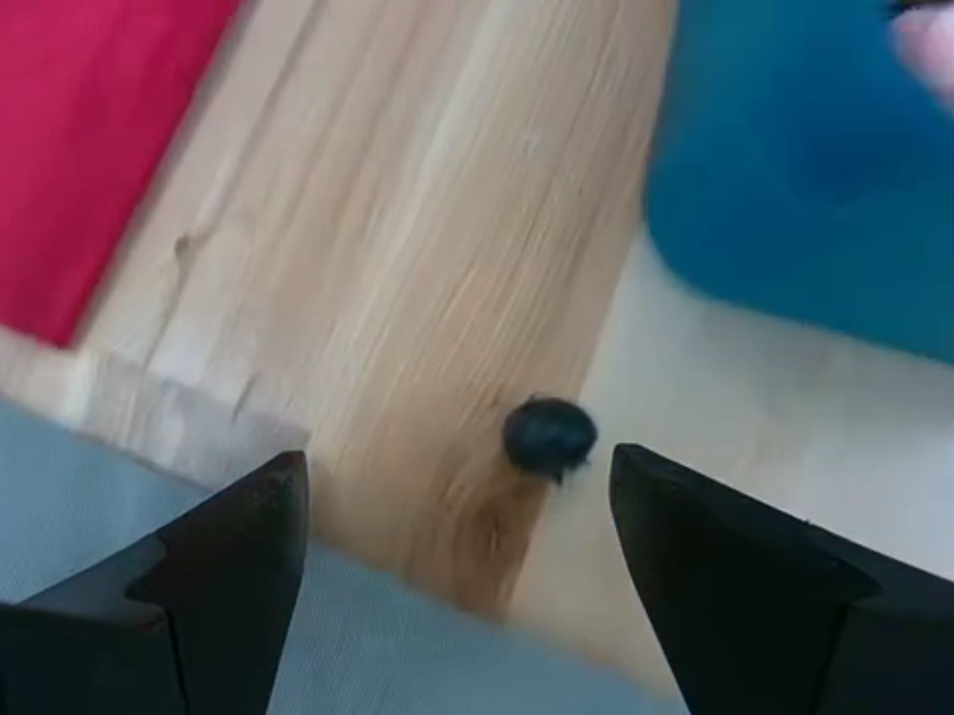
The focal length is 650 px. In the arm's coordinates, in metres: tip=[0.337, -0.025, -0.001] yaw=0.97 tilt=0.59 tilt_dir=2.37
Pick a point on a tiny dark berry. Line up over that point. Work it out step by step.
Tiny dark berry: pixel (551, 435)
Spot straight below the gripper: (447, 478)
Gap right in the image ≈ 0.017 m
Gap up in the image ≈ 0.007 m
Image right, in the arm's axes = (cos(yaw), sin(yaw)) = (cos(0.97), sin(0.97)) = (0.565, 0.825)
Image up, in the arm's axes = (-sin(yaw), cos(yaw)) = (-0.825, 0.565)
Move = gap right * image right + gap up * image up = 0.017 * (0.565, 0.825) + 0.007 * (-0.825, 0.565) = (0.004, 0.018) m
New position = tip + move = (0.337, -0.025) + (0.004, 0.018) = (0.341, -0.007) m
Distance to move = sqrt(0.004^2 + 0.018^2) = 0.018 m
Lined up before moving (within 0.02 m)? 0.018 < 0.02, so yes
